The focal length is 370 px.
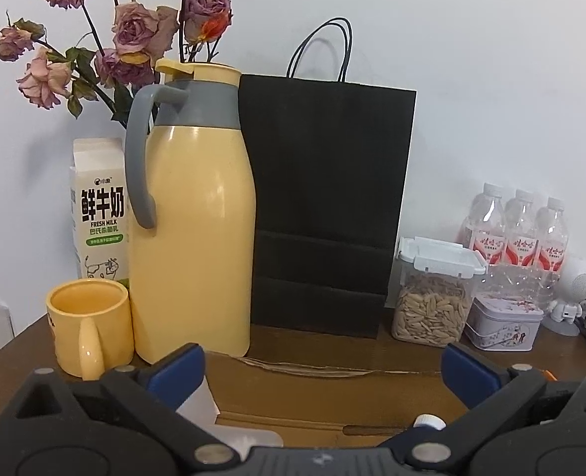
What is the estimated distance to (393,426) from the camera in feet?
0.999

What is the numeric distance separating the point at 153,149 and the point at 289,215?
0.664 feet

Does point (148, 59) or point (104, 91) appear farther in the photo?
point (104, 91)

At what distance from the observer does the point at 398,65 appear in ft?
1.678

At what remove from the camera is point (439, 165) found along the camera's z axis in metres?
0.542

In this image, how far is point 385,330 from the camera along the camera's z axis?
508mm

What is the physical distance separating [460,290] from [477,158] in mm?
228

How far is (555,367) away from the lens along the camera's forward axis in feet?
1.343

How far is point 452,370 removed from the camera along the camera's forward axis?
0.121 metres

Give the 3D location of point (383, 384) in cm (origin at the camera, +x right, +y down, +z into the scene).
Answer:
(7.6, 12.4, 29.1)

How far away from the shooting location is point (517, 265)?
511mm

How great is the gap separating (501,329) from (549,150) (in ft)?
1.049

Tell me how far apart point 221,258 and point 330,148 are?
7.73 inches

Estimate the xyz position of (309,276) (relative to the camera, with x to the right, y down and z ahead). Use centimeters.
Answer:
(2.1, 5.1, 48.4)

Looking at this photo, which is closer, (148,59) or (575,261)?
(148,59)

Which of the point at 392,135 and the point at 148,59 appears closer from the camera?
the point at 148,59

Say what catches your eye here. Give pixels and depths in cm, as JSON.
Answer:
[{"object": "small tin", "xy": [503, 325], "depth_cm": 45.0}, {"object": "seed container", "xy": [434, 290], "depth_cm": 45.2}, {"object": "yellow mug", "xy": [90, 325], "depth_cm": 30.5}, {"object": "white figurine", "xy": [573, 290], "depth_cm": 50.1}, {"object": "black paper bag", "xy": [327, 201], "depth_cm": 46.4}, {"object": "milk carton", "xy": [100, 211], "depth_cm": 42.7}]

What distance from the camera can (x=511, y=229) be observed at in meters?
0.523
